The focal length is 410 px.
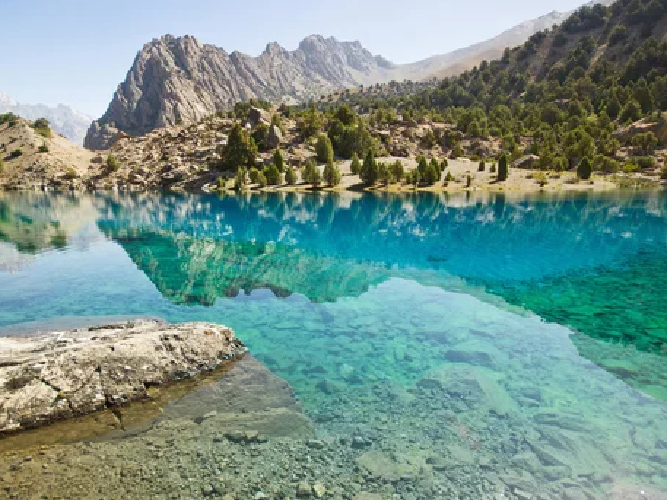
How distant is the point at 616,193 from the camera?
76.2 metres

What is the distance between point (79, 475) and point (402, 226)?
39872 mm

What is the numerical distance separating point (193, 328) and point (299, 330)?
4.48 meters

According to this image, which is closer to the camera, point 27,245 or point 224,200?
point 27,245

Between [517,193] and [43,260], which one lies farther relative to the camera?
[517,193]

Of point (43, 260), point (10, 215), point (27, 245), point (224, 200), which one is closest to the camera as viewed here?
point (43, 260)

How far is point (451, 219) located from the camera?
49.6 meters

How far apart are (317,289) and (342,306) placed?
3019mm

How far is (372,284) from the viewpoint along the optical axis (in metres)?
23.1

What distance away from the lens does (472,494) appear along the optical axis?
7.94m

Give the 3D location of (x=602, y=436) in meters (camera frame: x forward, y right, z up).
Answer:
(10.02, 6.41, -4.48)

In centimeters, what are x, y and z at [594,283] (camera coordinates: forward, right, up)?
(2326, 1441, -188)

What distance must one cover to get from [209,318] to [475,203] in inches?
2229

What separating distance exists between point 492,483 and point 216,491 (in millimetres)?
5455

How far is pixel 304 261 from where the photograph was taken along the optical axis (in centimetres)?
2869

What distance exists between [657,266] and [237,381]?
27.9m

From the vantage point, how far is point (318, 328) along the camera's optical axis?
16609 millimetres

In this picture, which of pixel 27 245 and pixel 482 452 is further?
pixel 27 245

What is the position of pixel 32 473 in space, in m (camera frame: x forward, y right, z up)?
(8.05, -6.16, -4.57)

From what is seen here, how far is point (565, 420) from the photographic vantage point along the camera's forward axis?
34.8 feet

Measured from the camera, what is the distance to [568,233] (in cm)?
3899

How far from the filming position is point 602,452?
370 inches

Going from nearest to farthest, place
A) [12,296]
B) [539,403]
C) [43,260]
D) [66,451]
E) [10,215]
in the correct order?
1. [66,451]
2. [539,403]
3. [12,296]
4. [43,260]
5. [10,215]
